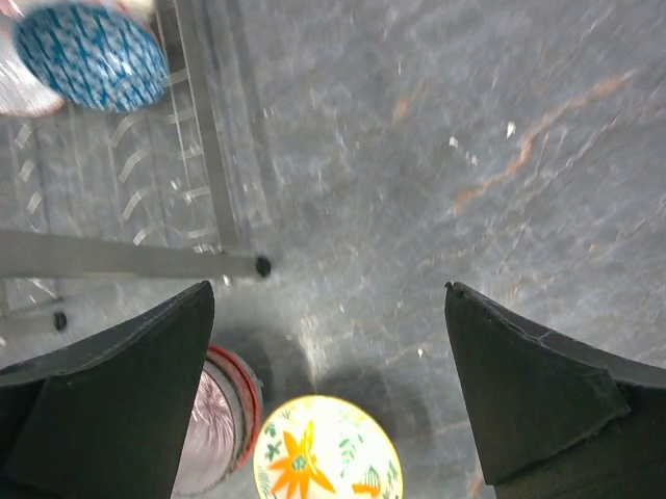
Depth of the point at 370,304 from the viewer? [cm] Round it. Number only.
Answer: 37
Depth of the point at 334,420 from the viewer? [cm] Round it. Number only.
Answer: 36
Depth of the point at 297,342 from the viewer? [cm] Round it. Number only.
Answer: 38
